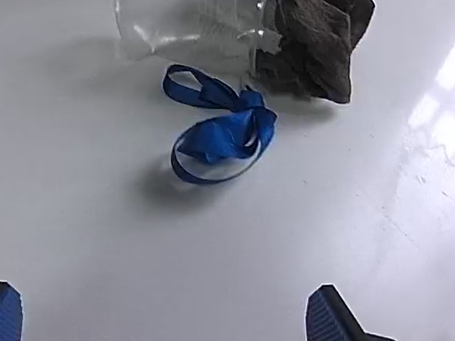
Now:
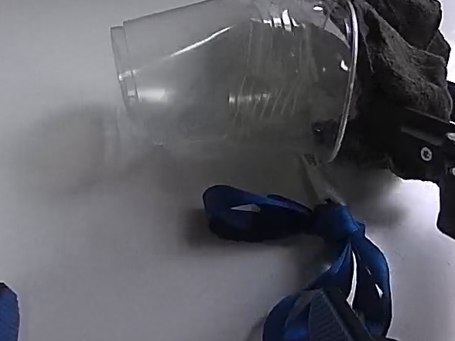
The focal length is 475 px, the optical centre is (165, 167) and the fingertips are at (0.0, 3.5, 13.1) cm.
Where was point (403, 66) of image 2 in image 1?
[311, 20]
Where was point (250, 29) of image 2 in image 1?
out of view
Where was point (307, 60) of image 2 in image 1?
[235, 8]
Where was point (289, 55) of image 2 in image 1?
[226, 5]
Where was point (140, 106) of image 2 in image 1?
[131, 37]
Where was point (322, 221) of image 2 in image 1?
[242, 100]
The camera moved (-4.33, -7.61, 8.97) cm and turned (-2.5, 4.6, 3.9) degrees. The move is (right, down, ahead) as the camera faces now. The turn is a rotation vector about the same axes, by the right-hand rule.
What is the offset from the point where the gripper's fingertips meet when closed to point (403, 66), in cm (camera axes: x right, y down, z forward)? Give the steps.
Same point in image 1: (311, 20)
Lens distortion: too large to triangulate
Depth by eye ≈ 16.3 cm
Right of the camera ≈ 9.2 cm
Down from the camera ≈ -3.9 cm
From the fingertips = (right, down, depth) - fingertips = (9.2, -3.9, 16.3) - (0.0, 3.5, 13.1) = (9.2, -7.4, 3.2) cm
Between the fingers? no
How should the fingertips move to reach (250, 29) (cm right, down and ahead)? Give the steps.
Same point in image 1: out of view, so can't triangulate
Depth by eye ≈ 16.3 cm
Right of the camera ≈ 3.0 cm
Down from the camera ≈ -4.9 cm
From the fingertips = (right, down, depth) - fingertips = (3.0, -4.9, 16.3) - (0.0, 3.5, 13.1) = (3.0, -8.4, 3.2) cm
Between the fingers? no
